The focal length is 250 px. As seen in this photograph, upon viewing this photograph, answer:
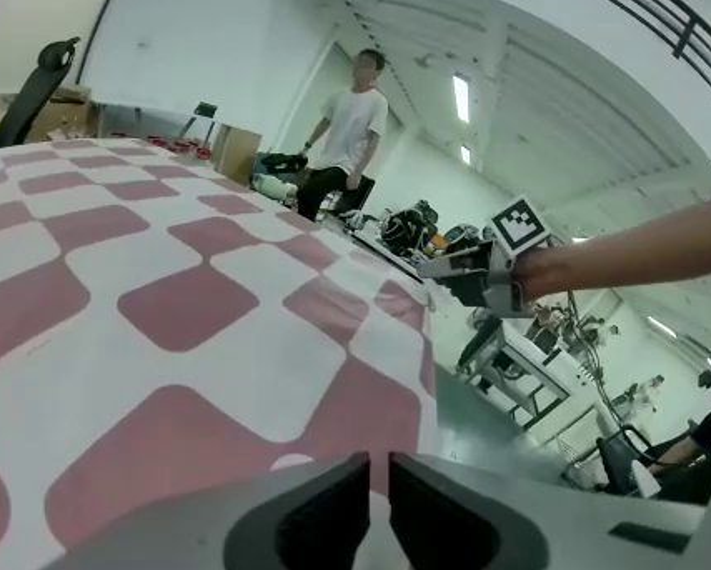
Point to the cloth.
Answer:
(102, 274)

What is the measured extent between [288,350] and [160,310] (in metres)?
0.083

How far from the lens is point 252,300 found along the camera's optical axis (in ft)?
0.597

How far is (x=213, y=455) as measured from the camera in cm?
8.8

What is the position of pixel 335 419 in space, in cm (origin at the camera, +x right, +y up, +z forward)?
(-1.2, -7.3, 12.5)

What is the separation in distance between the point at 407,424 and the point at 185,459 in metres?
0.122

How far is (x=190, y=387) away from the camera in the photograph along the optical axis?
104 mm

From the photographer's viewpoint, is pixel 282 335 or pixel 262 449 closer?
pixel 262 449

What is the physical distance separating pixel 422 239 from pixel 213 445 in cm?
175.6

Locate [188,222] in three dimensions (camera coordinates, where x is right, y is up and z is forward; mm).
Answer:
(-172, 69, 242)

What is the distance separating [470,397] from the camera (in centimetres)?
159.3

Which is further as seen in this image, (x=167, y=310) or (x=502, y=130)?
(x=502, y=130)

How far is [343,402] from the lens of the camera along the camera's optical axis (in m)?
0.136

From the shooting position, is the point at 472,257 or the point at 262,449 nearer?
the point at 262,449

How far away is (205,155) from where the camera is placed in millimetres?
1799

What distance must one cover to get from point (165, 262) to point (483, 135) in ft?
16.994

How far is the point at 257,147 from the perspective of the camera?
9.817ft

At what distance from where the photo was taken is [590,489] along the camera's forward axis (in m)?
1.071
